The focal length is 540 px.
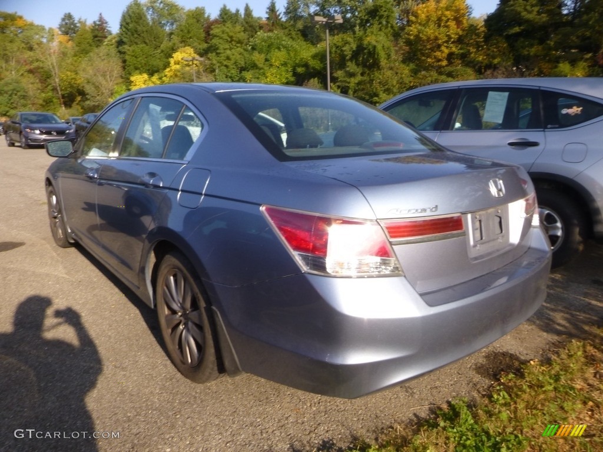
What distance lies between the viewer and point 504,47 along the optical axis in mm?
34188

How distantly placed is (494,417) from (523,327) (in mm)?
1264

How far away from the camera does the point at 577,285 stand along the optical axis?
4465 millimetres

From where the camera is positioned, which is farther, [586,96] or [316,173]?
[586,96]

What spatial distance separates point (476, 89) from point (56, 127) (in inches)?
818

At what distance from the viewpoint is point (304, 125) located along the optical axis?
324cm

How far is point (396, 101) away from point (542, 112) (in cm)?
160

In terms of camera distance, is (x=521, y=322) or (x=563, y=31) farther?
(x=563, y=31)

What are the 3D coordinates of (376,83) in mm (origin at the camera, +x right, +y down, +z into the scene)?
(5065, -9594, 36750)

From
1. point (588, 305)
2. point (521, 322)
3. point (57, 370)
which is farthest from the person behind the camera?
point (588, 305)

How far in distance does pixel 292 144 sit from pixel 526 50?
34.4 m

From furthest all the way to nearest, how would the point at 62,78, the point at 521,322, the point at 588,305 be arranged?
the point at 62,78 > the point at 588,305 > the point at 521,322

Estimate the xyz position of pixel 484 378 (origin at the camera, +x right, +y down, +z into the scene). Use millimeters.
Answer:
(1031, 861, 3070)

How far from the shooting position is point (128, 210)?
352cm

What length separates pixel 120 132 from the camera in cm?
413

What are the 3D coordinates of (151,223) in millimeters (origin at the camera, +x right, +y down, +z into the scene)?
(-871, -15, 3164)

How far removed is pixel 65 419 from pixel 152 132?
1863 millimetres

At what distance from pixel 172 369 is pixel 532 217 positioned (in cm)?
227

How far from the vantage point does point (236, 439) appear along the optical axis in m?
2.62

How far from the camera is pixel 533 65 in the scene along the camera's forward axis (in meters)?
31.6

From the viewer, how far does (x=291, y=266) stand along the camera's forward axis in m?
2.25

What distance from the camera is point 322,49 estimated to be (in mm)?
43781

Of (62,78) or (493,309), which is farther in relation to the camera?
(62,78)
